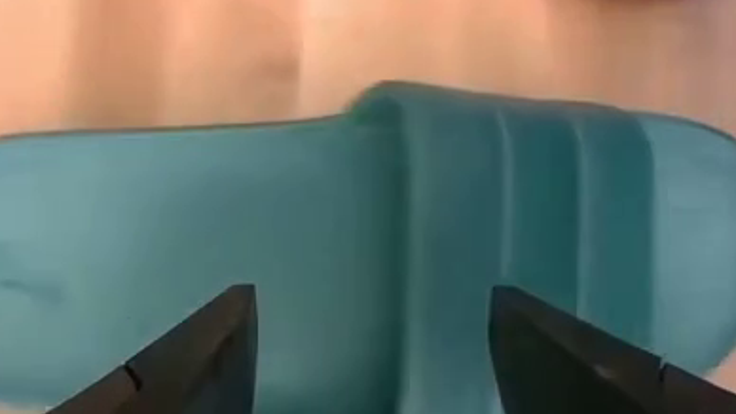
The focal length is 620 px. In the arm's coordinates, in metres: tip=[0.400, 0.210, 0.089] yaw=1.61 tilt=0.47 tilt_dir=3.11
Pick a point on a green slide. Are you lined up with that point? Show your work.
Green slide: at (416, 200)
Going straight down, the gripper lands at: (366, 301)
Gap right in the picture ~ 0.011 m
Gap up in the picture ~ 0.024 m
Picture right, in the arm's axes = (cos(yaw), sin(yaw)) = (cos(1.61), sin(1.61)) = (-0.039, 0.999)
Picture up, in the arm's axes = (-sin(yaw), cos(yaw)) = (-0.999, -0.039)
Move = gap right * picture right + gap up * picture up = 0.011 * (-0.039, 0.999) + 0.024 * (-0.999, -0.039) = (-0.024, 0.010) m
New position = tip + move = (0.400, 0.210) + (-0.024, 0.010) = (0.376, 0.220) m
Distance to move = sqrt((-0.024)**2 + 0.010**2) = 0.026 m
Lined up (within 0.02 m)? 0.026 >= 0.02, so no
